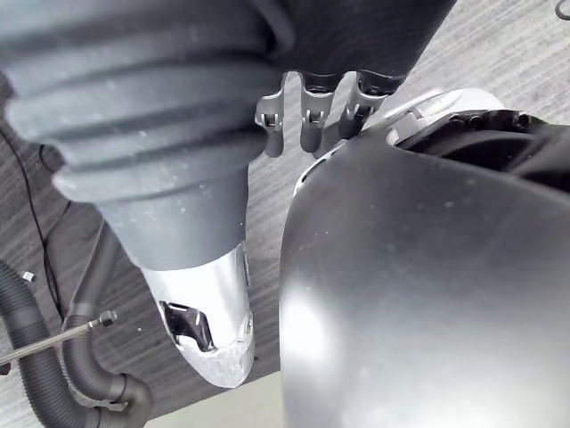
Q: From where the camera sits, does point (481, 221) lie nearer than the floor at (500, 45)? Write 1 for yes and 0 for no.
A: 1
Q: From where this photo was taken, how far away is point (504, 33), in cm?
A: 50.9
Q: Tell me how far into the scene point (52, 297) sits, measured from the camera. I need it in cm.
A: 82.4
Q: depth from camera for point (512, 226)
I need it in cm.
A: 6.2
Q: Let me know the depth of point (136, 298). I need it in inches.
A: 31.0
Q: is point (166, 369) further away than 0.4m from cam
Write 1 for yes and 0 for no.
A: 1
